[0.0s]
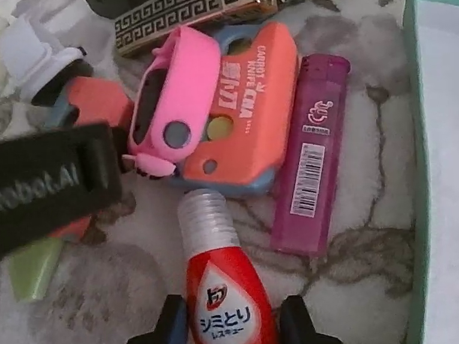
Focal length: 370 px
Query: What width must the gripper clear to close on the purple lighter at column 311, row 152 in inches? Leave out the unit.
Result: 0.7
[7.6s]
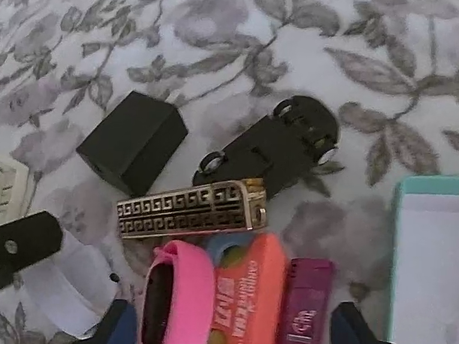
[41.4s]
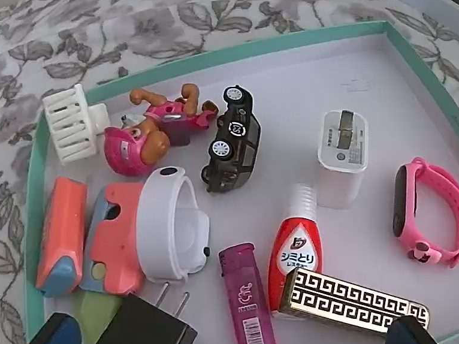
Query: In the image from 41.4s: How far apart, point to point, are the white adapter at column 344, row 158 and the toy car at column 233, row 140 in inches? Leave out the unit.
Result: 2.6
